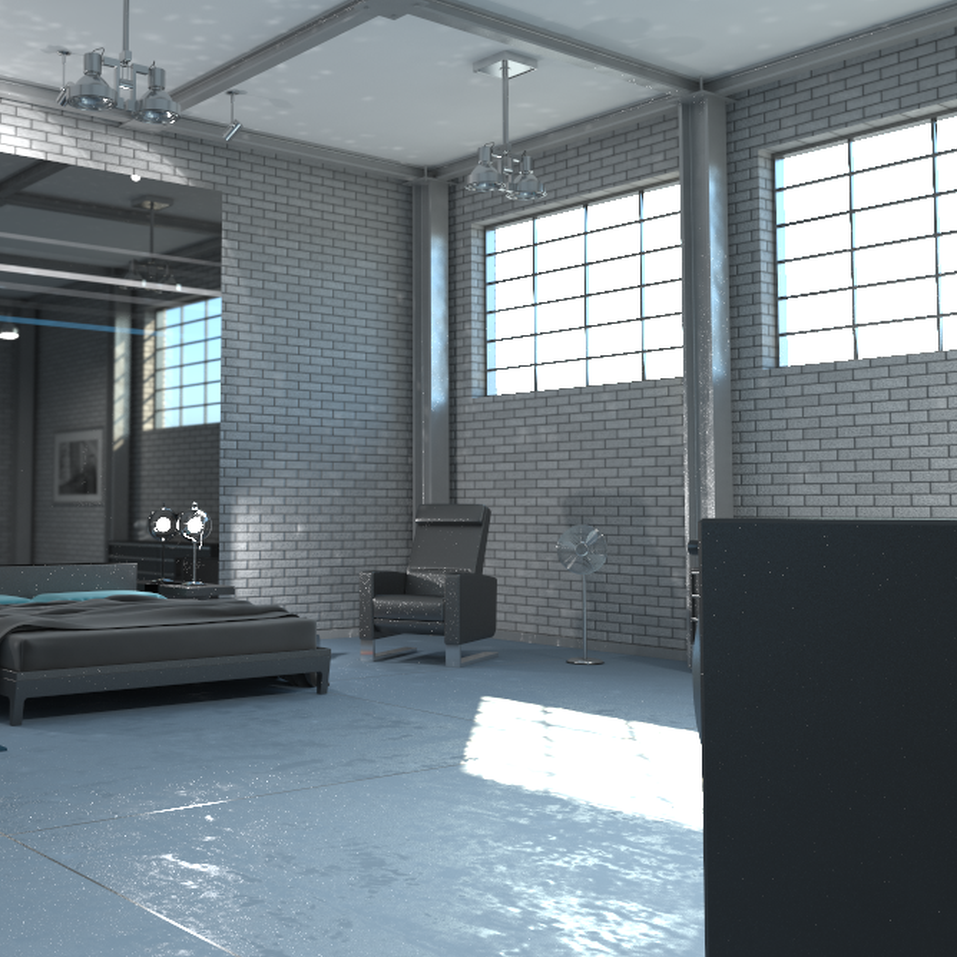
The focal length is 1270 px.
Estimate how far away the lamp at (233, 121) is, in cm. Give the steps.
Edges: (236, 88), (227, 143)
Actual size ~ 39.8 cm
Size in the image = sqrt((236 - 227)**2 + (143 - 88)**2) = 56 px
Depth = focal length * actual size / size in the image = 1270 * 39.8 / 56 = 902.6 cm
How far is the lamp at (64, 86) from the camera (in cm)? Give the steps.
Edges: (63, 48), (63, 106)
Actual size ~ 37.6 cm
Size in the image = 106 - 48 = 58 px
Depth = focal length * actual size / size in the image = 1270 * 37.6 / 58 = 823.3 cm
